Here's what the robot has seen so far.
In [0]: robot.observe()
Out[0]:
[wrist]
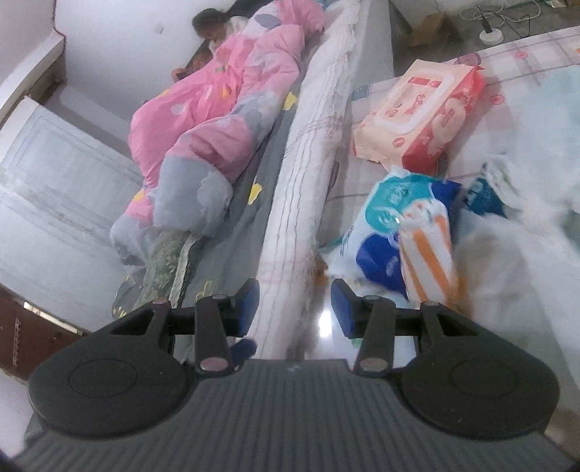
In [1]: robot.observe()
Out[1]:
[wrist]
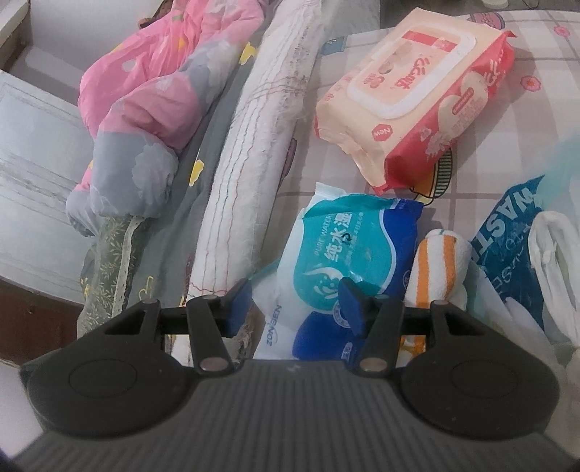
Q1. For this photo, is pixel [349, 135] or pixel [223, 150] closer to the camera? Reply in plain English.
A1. When pixel [349, 135] and pixel [223, 150] are compared by distance to the camera, the closer is pixel [349, 135].

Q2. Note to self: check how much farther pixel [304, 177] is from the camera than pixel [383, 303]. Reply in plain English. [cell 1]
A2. Subtracting the depth of pixel [383, 303] from that of pixel [304, 177] gives 19.1 cm.

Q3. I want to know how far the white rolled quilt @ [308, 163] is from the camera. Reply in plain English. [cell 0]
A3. Along the camera's viewing axis, the white rolled quilt @ [308, 163] is 38.5 cm out.

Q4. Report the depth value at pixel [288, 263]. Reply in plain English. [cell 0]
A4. Pixel [288, 263] is at a depth of 31.6 cm.

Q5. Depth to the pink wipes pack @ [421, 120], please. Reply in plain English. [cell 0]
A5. Looking through the camera, the pink wipes pack @ [421, 120] is about 26.7 cm away.

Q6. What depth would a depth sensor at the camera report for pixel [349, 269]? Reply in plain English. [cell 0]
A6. In camera coordinates, pixel [349, 269] has a depth of 24.0 cm.

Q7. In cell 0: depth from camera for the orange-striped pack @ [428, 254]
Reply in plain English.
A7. Looking through the camera, the orange-striped pack @ [428, 254] is about 15.0 cm away.

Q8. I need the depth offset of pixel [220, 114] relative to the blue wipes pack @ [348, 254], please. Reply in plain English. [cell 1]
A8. The distance from the camera to pixel [220, 114] minus the distance to the blue wipes pack @ [348, 254] comes out to 26.5 cm.

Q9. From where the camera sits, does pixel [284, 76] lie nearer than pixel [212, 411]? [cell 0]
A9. Nope.

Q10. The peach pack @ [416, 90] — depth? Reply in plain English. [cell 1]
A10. The z-distance from the camera to the peach pack @ [416, 90] is 16.5 cm.

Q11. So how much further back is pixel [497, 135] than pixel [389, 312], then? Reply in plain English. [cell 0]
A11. Seen from the camera, pixel [497, 135] lies further off than pixel [389, 312] by about 15.2 cm.

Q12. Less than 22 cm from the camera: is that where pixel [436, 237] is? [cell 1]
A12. Yep.

